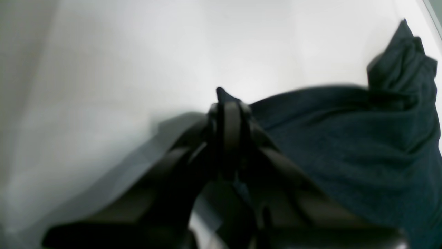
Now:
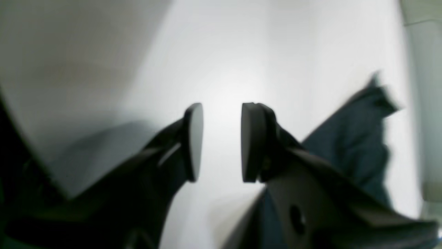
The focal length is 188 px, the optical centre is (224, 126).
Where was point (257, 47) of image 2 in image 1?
[195, 43]
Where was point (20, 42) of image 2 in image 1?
out of view
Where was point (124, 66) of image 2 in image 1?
[0, 124]
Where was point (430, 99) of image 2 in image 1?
out of view
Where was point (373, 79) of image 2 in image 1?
[399, 32]
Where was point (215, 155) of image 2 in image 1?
hidden
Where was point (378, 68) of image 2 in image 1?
[405, 16]
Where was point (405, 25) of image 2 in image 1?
out of view
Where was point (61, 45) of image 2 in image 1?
out of view
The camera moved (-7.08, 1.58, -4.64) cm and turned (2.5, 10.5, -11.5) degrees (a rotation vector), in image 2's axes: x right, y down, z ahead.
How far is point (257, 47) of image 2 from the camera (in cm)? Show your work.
Match in image 1: (195, 43)
Lens distortion: small
With the camera's turn undone = (195, 43) rotated by (-2.5, -10.5, 11.5) degrees = (177, 42)
Parallax in x = 177 - 257 = -80 px
Pixels from centre = 177 - 224 = -47 px
Depth = (focal length * move right - pixels from centre * move ahead) / parallax = (188 * (-7.08) - (-47) * (-4.64)) / (-80) = (-1331.04 - 218.08) / (-80) = -1549.12 / (-80) = 19.4 cm
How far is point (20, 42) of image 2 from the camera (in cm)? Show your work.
Match in image 1: out of view, so can't triangulate
Depth by eye: about 9.4 cm
